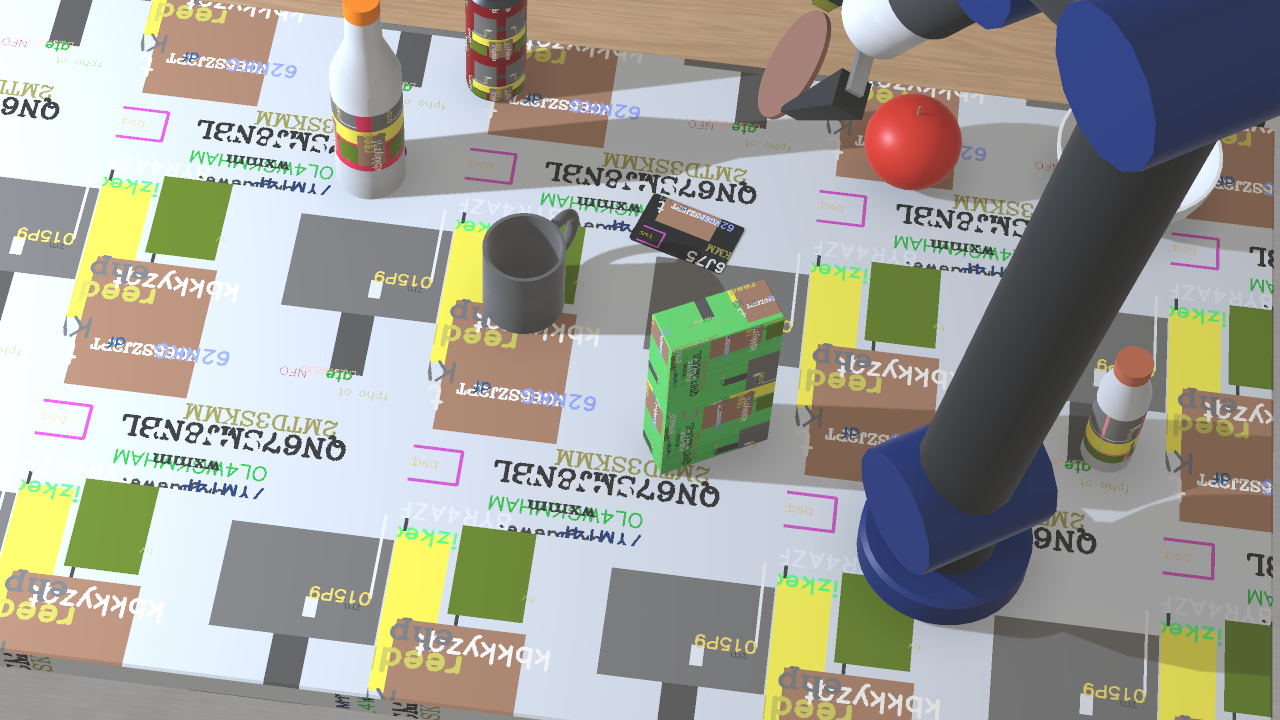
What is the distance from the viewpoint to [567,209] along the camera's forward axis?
8.149ft

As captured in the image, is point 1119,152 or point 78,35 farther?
point 78,35

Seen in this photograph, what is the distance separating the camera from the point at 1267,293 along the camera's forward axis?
254.5cm

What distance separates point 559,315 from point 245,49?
15.60 inches

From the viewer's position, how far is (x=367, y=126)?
2.48 meters

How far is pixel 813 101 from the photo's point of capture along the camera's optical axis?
2.20 meters

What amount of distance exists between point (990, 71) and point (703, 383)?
739mm

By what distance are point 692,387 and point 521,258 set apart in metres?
0.26

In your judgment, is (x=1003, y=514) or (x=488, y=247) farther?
(x=488, y=247)

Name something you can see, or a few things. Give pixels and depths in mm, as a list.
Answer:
- coaster (794, 63): 2282 mm
- bottle (367, 106): 2453 mm

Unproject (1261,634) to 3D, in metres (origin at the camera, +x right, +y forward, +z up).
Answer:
(0.492, 2.363, -0.218)

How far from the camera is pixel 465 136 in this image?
260.2 cm

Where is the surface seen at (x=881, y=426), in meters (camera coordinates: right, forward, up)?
(0.199, 2.456, -0.055)

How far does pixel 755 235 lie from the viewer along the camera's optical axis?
2556 mm

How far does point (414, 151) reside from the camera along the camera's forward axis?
259.1 centimetres

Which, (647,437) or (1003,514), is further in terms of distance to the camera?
(647,437)

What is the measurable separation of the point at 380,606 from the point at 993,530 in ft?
1.58

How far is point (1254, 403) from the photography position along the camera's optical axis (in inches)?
97.75
